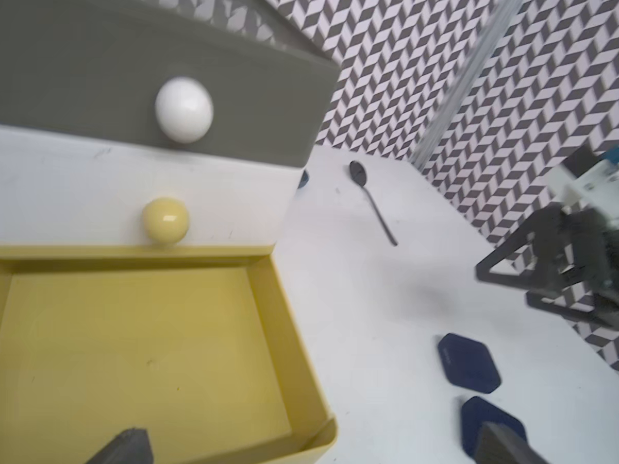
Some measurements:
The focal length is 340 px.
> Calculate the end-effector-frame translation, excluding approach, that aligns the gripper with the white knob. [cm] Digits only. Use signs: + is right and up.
[-6.0, 6.5]
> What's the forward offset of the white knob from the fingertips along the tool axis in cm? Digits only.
12.9
